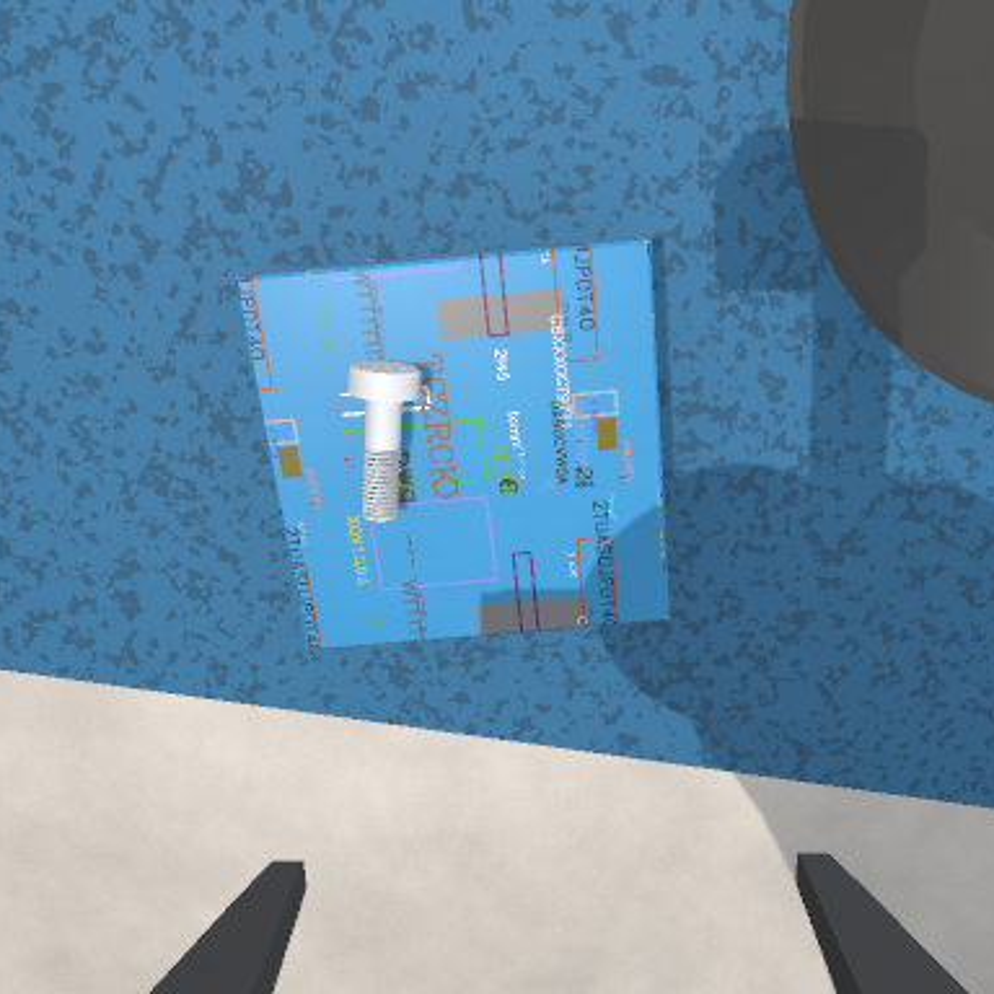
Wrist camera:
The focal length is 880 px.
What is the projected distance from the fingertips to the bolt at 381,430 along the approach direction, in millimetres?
95 millimetres from the fingertips.

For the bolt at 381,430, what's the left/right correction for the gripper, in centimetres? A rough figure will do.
About 3 centimetres to the left.

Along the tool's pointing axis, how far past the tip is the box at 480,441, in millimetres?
It's 106 millimetres.

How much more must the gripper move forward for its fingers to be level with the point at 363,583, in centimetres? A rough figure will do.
That'd be 11 centimetres.

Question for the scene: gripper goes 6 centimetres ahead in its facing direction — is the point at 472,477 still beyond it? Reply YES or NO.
YES

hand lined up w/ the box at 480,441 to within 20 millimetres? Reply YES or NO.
NO

